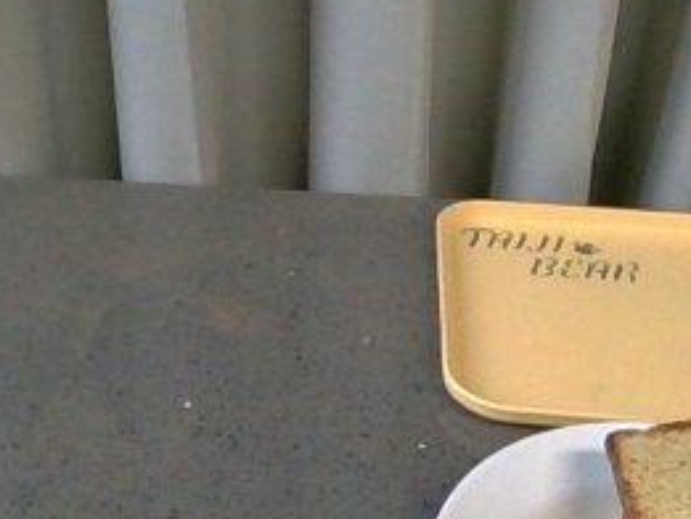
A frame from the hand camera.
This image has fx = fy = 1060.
Input: Length of the straight line joining the spot at pixel (461,435) and the spot at pixel (660,3)? Use m. Reply in plain English.
Output: Best guess: 0.34 metres.
Input: Tell me the distance from the viewpoint to the spot at pixel (215,287). Use m. Reply in plain English.
Output: Roughly 0.62 metres from the viewpoint.
Input: Say which is more distant from the camera: the spot at pixel (11,493) or the spot at pixel (634,379). Reply in plain English.
Output: The spot at pixel (634,379) is more distant.
Input: How far does the camera sit from the spot at pixel (461,435)? Use m. Reply in plain English.
Output: Maybe 0.50 metres.
